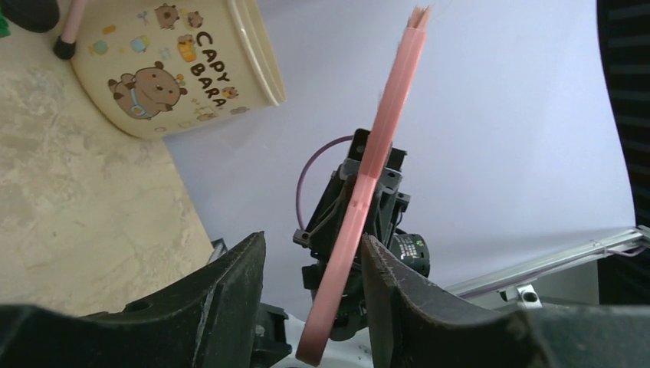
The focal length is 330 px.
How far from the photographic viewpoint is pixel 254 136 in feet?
2.17

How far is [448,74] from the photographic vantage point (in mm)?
657

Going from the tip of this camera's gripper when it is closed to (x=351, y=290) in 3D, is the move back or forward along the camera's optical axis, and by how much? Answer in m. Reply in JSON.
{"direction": "forward", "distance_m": 0.210}

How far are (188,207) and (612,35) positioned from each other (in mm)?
3176

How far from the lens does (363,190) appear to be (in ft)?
0.52

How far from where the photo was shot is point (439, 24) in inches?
24.70

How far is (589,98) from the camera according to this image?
0.69 metres

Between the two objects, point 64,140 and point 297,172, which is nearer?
point 64,140

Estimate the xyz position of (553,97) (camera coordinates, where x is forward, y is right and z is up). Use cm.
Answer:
(68.4, 47.0, 18.7)

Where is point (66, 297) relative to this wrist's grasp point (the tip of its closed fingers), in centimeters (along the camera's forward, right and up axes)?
(17.3, -25.2, -8.5)

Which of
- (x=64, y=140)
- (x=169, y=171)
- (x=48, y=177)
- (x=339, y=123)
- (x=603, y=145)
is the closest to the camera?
(x=48, y=177)

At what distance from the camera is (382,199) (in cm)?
28.0

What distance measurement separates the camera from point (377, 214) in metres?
0.26

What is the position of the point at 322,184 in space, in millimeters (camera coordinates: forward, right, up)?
(697, -16, 5)

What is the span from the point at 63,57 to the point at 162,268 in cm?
30.9

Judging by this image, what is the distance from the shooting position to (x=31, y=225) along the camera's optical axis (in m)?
0.31

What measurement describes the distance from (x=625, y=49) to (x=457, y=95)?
8.968 ft

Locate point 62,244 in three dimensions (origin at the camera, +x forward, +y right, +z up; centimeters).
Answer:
(33.5, -27.6, -6.0)

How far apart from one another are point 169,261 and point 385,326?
19.99 inches

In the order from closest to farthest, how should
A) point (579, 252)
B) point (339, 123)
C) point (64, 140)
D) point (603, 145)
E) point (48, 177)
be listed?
point (48, 177) → point (64, 140) → point (339, 123) → point (603, 145) → point (579, 252)

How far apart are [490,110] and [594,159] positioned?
28.1cm

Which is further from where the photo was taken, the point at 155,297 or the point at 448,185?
the point at 448,185

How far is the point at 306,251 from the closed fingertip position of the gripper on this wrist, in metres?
0.61

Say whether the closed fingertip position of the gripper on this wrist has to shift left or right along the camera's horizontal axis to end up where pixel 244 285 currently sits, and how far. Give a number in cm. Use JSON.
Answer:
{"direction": "left", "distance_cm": 2.0}

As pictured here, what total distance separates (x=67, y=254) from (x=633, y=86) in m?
3.54

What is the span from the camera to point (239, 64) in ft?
1.43
